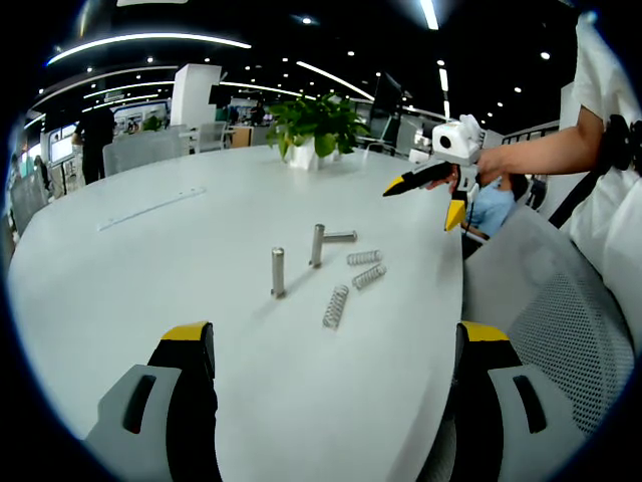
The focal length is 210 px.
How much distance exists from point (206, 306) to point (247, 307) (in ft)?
0.15

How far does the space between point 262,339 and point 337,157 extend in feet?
3.22

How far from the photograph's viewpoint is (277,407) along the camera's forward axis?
11.6cm

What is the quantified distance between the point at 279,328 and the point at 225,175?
0.56 m

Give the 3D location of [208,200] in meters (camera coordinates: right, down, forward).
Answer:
(-0.267, -0.077, 0.406)

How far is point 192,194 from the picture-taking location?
42.4cm

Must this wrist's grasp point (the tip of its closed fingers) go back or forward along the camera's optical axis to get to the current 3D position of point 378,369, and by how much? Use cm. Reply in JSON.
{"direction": "forward", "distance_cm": 4.2}

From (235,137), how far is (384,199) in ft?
15.16

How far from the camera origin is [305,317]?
20.0cm

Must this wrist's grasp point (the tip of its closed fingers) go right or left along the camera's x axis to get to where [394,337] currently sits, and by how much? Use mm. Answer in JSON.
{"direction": "right", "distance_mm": 61}

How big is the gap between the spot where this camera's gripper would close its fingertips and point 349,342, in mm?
78

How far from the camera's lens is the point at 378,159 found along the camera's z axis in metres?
1.35

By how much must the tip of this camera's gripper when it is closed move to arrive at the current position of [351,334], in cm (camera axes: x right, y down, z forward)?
(1.7, 3.7, 7.3)

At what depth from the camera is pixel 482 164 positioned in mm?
276

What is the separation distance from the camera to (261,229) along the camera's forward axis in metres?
0.34

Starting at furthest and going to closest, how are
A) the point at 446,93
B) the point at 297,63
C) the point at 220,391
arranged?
the point at 297,63, the point at 446,93, the point at 220,391

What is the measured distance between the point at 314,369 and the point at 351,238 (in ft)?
0.73

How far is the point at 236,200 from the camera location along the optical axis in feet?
1.40

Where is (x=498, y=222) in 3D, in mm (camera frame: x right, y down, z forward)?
(848, -66, 829)

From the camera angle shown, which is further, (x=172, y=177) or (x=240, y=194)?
(x=172, y=177)

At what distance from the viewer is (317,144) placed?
0.65 metres

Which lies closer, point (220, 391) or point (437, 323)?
point (220, 391)

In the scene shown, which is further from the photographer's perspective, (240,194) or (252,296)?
(240,194)

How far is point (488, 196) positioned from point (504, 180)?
0.465ft

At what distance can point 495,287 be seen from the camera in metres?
0.23

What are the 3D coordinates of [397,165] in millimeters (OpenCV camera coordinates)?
(437, -456, 1281)

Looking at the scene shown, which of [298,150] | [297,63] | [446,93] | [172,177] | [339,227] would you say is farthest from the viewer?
[297,63]
